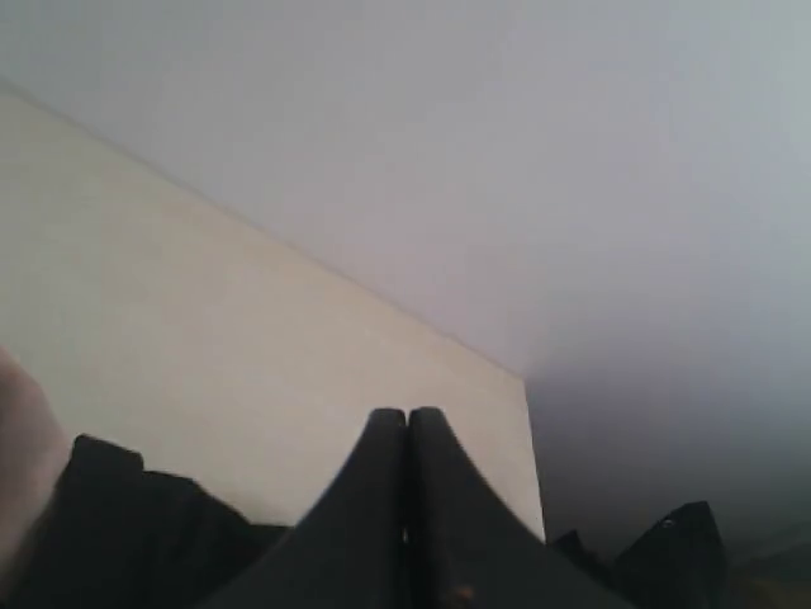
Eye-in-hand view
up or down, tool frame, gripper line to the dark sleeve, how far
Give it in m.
down by 0.143
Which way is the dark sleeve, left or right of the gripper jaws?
left
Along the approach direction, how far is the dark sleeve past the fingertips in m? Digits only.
0.152
